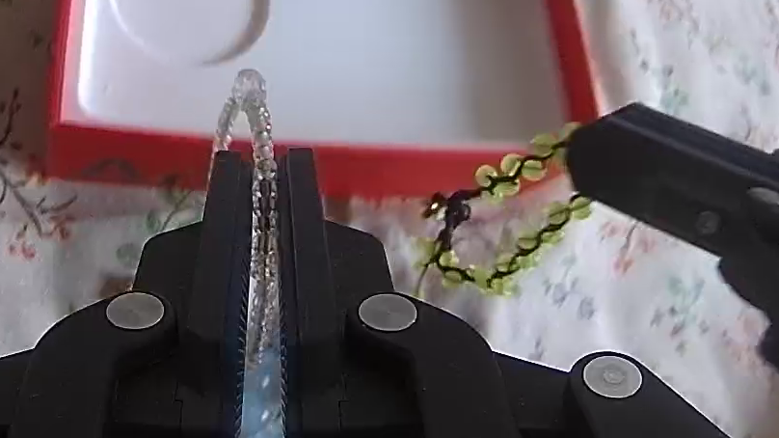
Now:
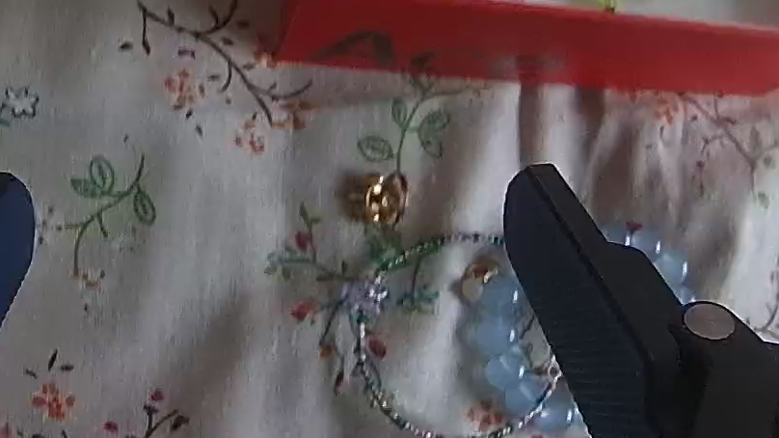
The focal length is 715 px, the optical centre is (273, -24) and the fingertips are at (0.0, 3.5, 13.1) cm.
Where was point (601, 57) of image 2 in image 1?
[345, 171]
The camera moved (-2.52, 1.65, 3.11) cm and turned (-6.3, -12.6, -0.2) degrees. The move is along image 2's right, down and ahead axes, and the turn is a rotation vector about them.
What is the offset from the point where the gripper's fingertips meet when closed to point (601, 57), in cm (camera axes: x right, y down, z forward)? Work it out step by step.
In image 1: (345, 171)
Lens distortion: too large to triangulate
Estimated depth ~ 18.1 cm
Right of the camera ~ 9.0 cm
Down from the camera ~ 2.2 cm
From the fingertips = (right, down, depth) - fingertips = (9.0, 2.2, 18.1) - (0.0, 3.5, 13.1) = (9.0, -1.3, 5.0) cm
Between the fingers? no
